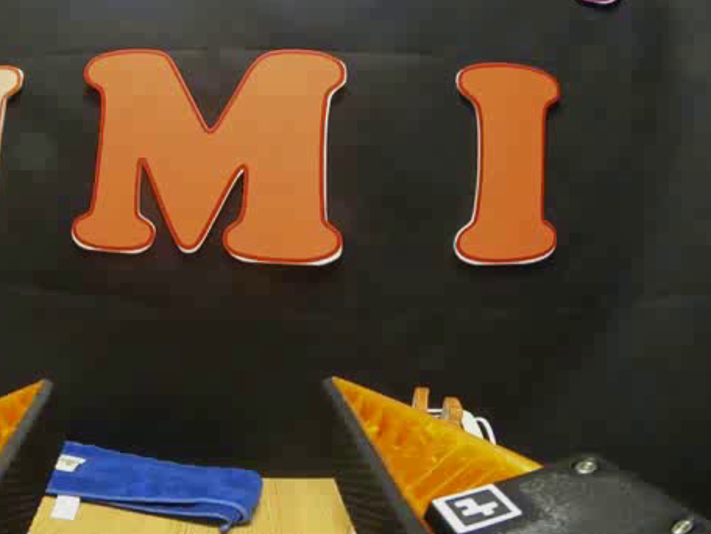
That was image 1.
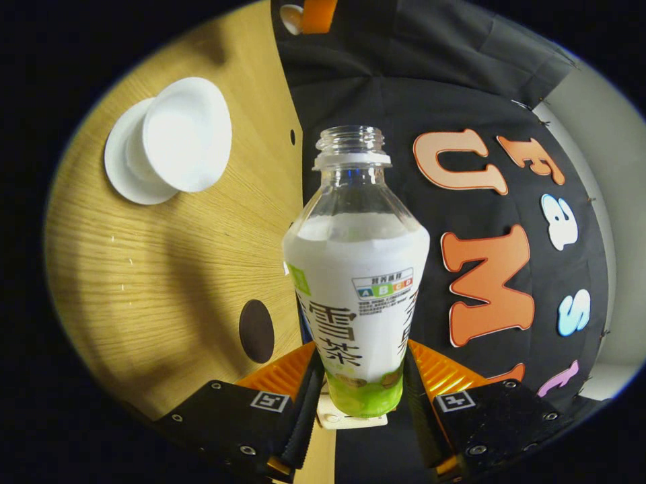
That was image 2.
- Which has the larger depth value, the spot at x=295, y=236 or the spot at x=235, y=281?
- the spot at x=235, y=281
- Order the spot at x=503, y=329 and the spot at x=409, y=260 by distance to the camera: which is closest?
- the spot at x=409, y=260
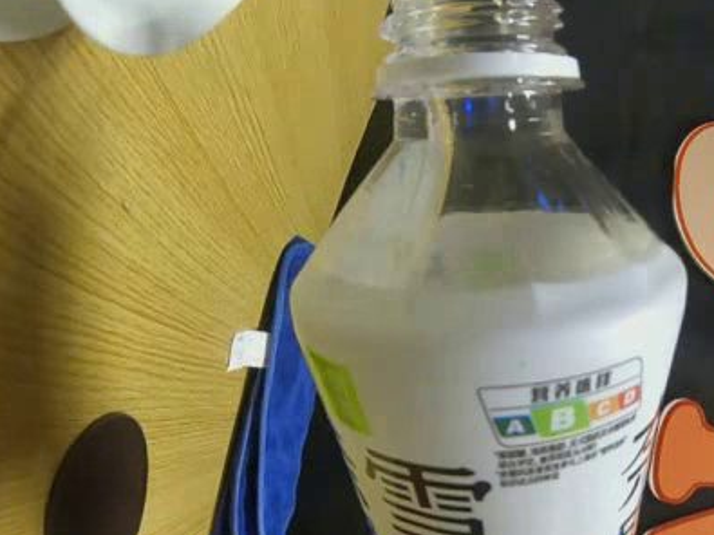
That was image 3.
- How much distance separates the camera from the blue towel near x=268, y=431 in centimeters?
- 47.3 cm
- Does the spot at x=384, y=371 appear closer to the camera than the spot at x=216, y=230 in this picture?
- yes
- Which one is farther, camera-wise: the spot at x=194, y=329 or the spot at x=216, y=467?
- the spot at x=216, y=467
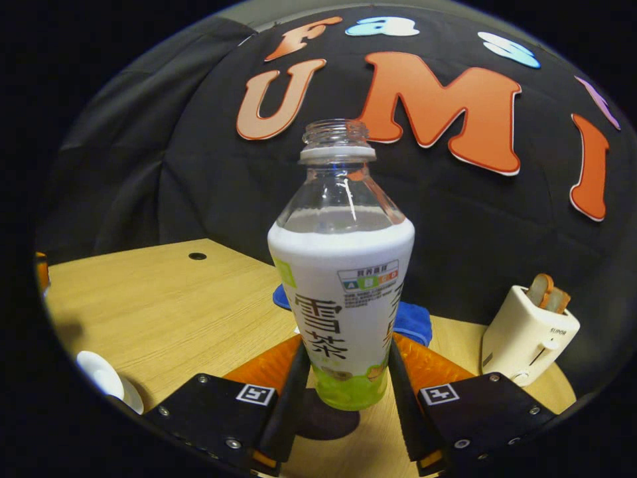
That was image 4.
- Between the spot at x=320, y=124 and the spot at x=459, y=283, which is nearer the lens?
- the spot at x=320, y=124
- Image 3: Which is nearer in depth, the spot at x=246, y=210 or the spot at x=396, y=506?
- the spot at x=396, y=506
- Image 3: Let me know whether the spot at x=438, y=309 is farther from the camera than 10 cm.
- no
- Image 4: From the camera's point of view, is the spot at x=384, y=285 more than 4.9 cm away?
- yes
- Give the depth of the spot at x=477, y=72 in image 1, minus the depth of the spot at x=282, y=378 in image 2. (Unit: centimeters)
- 55.7 cm
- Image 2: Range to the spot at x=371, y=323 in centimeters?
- 7.3 cm
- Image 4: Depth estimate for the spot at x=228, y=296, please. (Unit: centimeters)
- 37.2 cm
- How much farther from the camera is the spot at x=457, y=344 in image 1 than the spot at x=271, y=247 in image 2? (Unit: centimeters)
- 27.2 cm
